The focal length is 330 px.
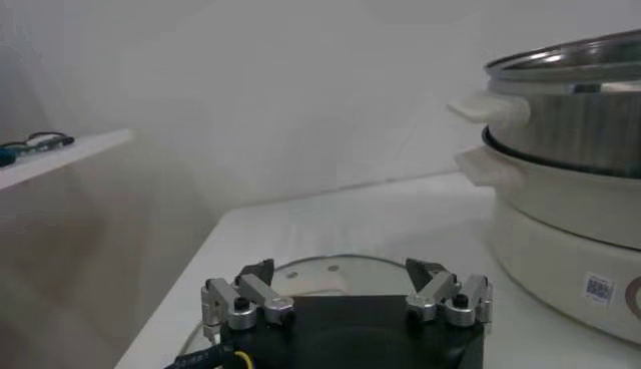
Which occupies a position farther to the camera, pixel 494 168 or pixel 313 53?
pixel 313 53

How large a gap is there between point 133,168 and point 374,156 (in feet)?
1.67

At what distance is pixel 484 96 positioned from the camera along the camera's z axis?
1.014ft

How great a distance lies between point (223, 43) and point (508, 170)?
0.52 m

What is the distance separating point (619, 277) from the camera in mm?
238

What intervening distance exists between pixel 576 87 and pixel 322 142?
468mm

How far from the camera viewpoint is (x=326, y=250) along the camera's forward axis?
0.49 m

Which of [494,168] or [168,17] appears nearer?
[494,168]

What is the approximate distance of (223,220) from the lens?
0.68m

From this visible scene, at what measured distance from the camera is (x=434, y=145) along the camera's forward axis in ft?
2.13

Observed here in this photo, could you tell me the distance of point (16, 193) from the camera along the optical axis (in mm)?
737

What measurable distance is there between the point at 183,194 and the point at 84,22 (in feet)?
1.19

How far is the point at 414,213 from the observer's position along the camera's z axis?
540mm

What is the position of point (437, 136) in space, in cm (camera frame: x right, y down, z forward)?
(22.7, -10.3, 64.2)

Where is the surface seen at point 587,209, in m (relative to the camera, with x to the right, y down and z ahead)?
(0.198, 0.014, 0.242)

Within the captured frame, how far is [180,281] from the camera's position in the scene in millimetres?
493

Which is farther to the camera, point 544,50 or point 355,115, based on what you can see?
point 355,115

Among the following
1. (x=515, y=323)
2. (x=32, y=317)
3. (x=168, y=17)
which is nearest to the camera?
(x=515, y=323)

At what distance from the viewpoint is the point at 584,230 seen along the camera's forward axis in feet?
0.82

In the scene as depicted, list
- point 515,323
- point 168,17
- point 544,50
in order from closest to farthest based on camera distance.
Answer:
point 515,323, point 544,50, point 168,17

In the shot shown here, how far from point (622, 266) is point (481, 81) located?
0.45 m

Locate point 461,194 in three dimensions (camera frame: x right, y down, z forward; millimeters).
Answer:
(242, 7, 566)

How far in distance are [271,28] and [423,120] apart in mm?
326
